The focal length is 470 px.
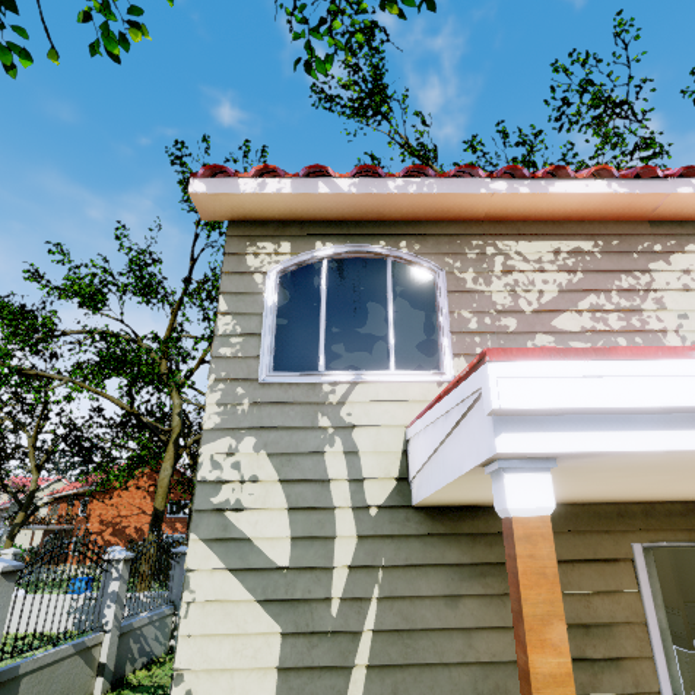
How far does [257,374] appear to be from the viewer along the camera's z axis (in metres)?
4.87

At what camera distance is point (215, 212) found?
215 inches

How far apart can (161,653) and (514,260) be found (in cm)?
1209

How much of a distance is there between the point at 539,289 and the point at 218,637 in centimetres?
459

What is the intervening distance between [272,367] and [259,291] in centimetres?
89

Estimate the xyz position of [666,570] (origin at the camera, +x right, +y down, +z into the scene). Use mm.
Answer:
(6759, 4705, 9440)

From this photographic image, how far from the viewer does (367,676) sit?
152 inches

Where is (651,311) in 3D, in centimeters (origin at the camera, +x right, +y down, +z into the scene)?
(337, -40, 494)

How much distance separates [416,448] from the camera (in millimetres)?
3701

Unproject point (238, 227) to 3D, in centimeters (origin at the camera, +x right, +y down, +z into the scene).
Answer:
(-125, -141, 555)

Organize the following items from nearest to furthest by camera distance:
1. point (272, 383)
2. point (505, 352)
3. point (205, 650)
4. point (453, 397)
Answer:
point (505, 352) < point (453, 397) < point (205, 650) < point (272, 383)

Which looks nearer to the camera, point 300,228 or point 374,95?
point 300,228

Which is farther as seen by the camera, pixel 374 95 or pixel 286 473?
pixel 374 95

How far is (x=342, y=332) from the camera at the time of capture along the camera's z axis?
5.06m

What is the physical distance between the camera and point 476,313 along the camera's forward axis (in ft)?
16.5

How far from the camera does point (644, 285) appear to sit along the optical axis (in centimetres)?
506

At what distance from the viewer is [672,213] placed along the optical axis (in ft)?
17.3

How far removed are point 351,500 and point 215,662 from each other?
1.68 m

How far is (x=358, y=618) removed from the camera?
4.01 m

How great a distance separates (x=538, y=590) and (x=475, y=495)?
5.83 feet

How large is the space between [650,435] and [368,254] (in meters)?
4.23

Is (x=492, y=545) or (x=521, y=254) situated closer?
(x=492, y=545)

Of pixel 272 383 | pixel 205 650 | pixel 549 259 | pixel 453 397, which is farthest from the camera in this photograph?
pixel 549 259
